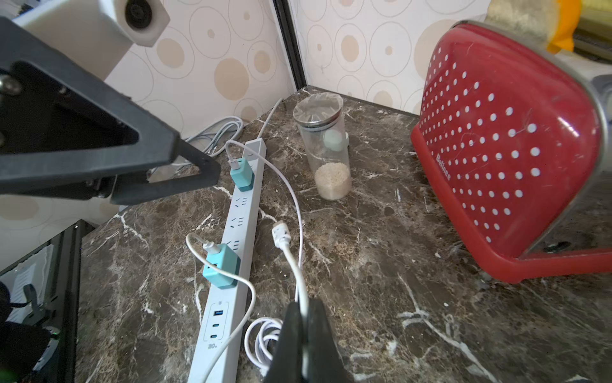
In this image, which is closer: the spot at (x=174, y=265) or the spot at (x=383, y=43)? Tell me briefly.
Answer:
That's the spot at (x=174, y=265).
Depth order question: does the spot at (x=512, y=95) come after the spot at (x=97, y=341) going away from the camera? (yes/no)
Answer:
No.
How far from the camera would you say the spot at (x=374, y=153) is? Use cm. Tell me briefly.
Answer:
Depth: 43 centimeters.
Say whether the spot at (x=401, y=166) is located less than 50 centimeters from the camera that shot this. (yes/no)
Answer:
Yes.
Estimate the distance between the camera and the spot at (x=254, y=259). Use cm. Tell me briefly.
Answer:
I'd estimate 34 centimeters.
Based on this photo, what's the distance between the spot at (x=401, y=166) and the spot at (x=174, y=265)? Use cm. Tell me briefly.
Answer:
About 44 centimeters, straight-line.
